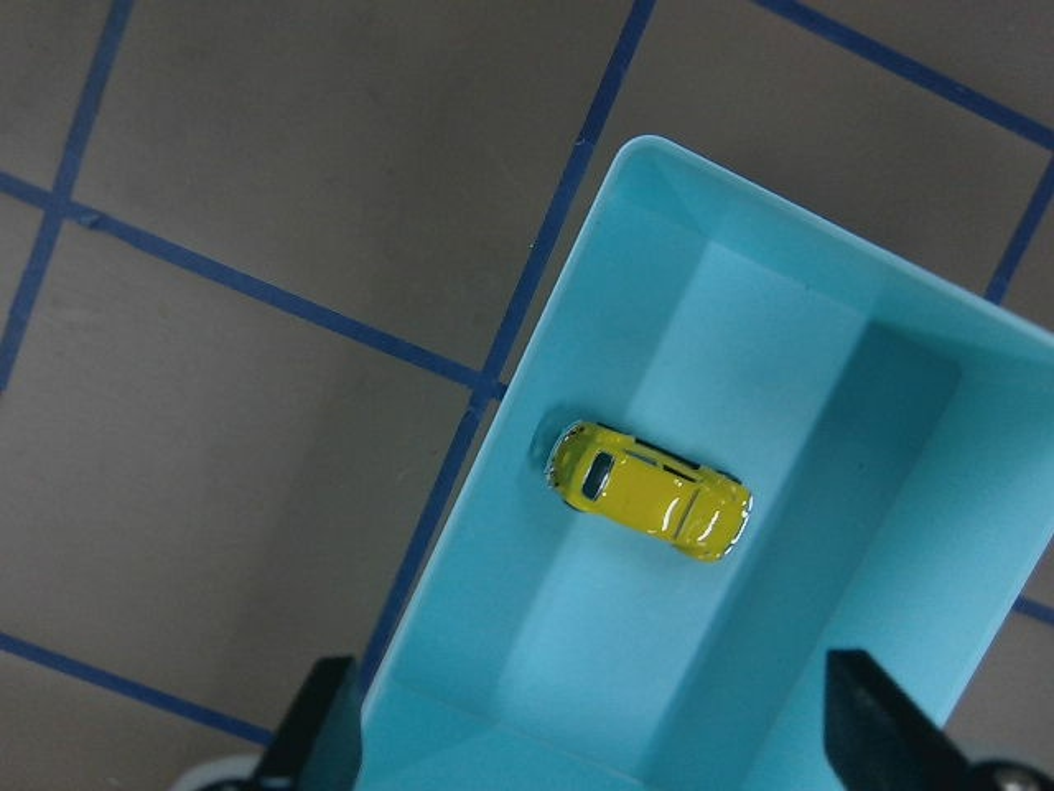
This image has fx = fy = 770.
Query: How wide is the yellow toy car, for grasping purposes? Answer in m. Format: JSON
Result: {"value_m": 0.043}
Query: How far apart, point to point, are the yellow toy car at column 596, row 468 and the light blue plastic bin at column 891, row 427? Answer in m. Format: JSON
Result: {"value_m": 0.171}
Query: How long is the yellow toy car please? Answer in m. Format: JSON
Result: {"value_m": 0.111}
